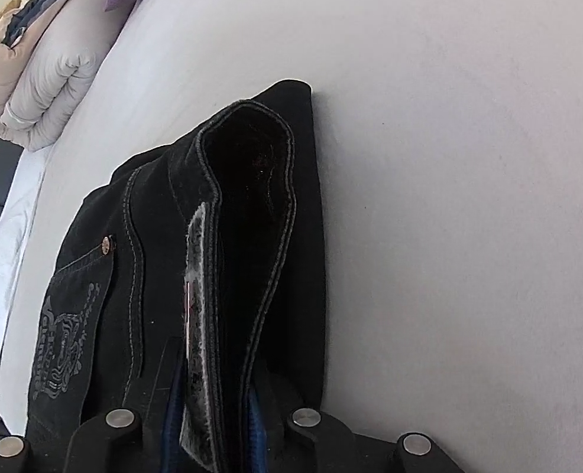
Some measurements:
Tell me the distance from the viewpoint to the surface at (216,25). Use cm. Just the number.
27.5
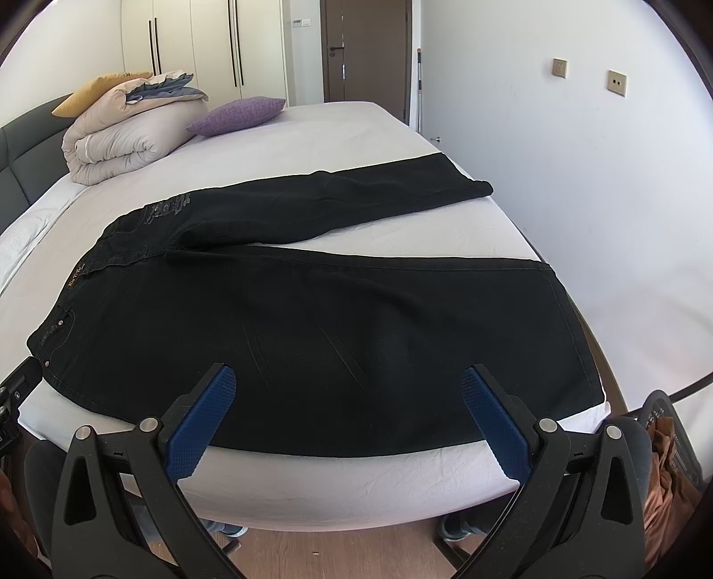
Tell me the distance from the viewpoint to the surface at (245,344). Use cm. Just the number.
25.8
